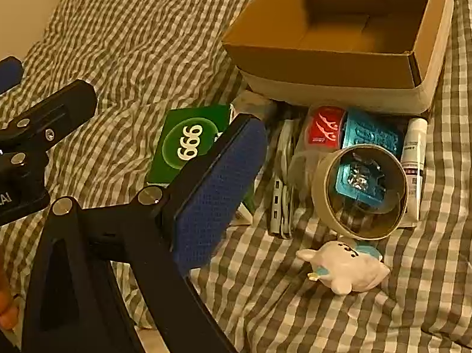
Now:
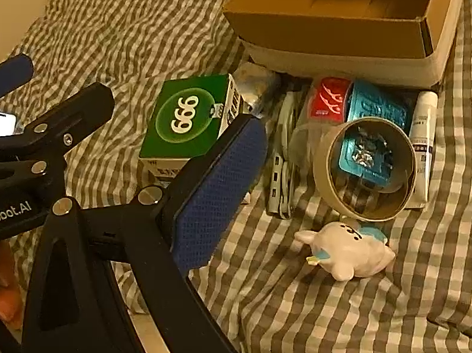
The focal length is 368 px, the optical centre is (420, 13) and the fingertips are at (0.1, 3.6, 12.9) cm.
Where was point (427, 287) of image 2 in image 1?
[420, 299]
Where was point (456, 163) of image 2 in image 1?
[445, 185]
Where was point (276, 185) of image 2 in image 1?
[277, 207]
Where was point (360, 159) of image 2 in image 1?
[355, 183]
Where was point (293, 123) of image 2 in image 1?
[292, 150]
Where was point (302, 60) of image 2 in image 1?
[298, 90]
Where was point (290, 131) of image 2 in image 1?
[289, 157]
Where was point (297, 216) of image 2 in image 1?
[297, 235]
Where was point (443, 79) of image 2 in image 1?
[432, 106]
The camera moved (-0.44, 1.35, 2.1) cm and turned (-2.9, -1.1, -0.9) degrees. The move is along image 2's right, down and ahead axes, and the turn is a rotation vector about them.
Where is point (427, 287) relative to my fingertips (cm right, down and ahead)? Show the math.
Same point in image 1: (420, 299)
Lens distortion: too large to triangulate
Depth ≈ 21.7 cm
Right of the camera ≈ 0.5 cm
Down from the camera ≈ 20.3 cm
From the fingertips = (right, down, depth) - fingertips = (0.5, 20.3, 21.7) - (0.1, 3.6, 12.9) = (0.4, 16.7, 8.8) cm
If I closed now, would that point be between the fingertips? no
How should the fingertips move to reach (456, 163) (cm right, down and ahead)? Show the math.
Same point in image 1: (445, 185)
Lens distortion: too large to triangulate
Depth ≈ 30.4 cm
Right of the camera ≈ 3.1 cm
Down from the camera ≈ 13.2 cm
From the fingertips = (right, down, depth) - fingertips = (3.1, 13.2, 30.4) - (0.1, 3.6, 12.9) = (3.0, 9.6, 17.5) cm
If I closed now, would that point be between the fingertips? no
